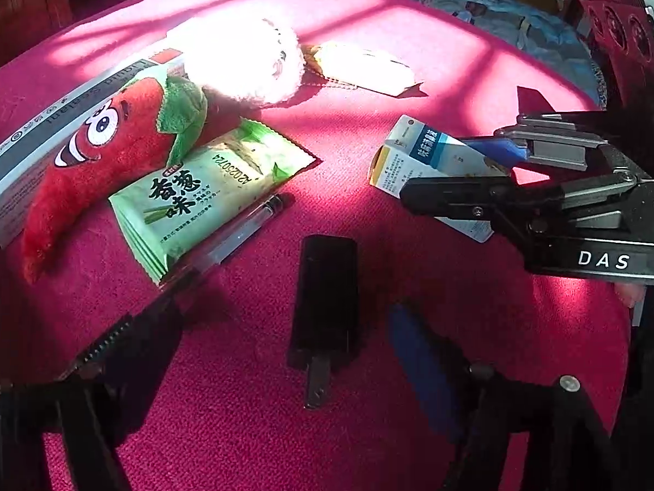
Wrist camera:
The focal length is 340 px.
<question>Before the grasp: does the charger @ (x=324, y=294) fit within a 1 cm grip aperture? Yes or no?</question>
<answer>no</answer>
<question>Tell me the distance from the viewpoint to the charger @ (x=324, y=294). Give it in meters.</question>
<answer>It's 0.110 m away.</answer>
